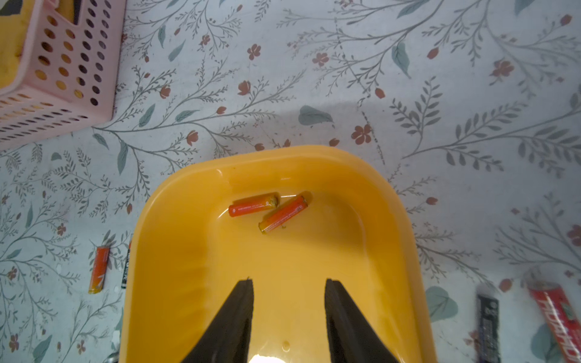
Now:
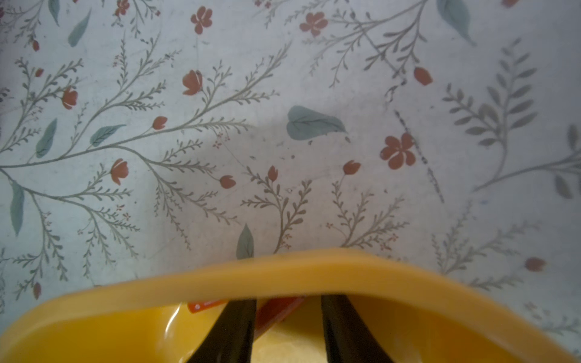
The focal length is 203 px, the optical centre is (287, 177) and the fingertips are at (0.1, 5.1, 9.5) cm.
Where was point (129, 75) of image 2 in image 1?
[205, 80]
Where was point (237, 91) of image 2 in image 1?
[271, 95]
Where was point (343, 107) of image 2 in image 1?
[333, 107]
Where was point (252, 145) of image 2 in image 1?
[276, 126]
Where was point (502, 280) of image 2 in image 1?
[413, 209]
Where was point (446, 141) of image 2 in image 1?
[389, 130]
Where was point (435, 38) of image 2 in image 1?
[389, 72]
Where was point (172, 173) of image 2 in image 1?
[226, 140]
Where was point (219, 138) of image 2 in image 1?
[257, 121]
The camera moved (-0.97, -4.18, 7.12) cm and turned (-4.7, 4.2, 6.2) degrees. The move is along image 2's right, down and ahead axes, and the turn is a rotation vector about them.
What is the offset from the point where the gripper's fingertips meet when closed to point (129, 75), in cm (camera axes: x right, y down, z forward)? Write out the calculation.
Match in image 1: (205, 80)
Lens distortion: small
Corrected for the turn = (205, 80) rotated by (4.7, -4.2, -6.2) degrees = (171, 66)
Disparity in x = 171 − 129 = 42 px
Pixels from centre = 171 − 287 = -116 px
Depth = (focal length × move right − pixels from centre × move ahead) / disparity = (203 × (-0.97) − (-116) × 7.12) / 42 = (-196.91 − (-825.92)) / 42 = 629.01 / 42 = 15.0 cm
Right of the camera ≈ -11.7 cm
Down from the camera ≈ -7.1 cm
From the fingertips = (right, down, depth) − fingertips = (-11.7, -7.1, 15.0) − (0.1, 5.1, 9.5) = (-11.8, -12.2, 5.5) cm
Between the fingers? no
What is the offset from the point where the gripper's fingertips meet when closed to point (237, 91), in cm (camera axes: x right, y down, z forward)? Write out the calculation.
Match in image 1: (271, 95)
Lens distortion: small, but non-square pixels can throw off triangulation
Depth ≈ 12.4 cm
Right of the camera ≈ -3.1 cm
Down from the camera ≈ -4.9 cm
From the fingertips = (right, down, depth) − fingertips = (-3.1, -4.9, 12.4) − (0.1, 5.1, 9.5) = (-3.2, -10.0, 2.9) cm
Between the fingers? no
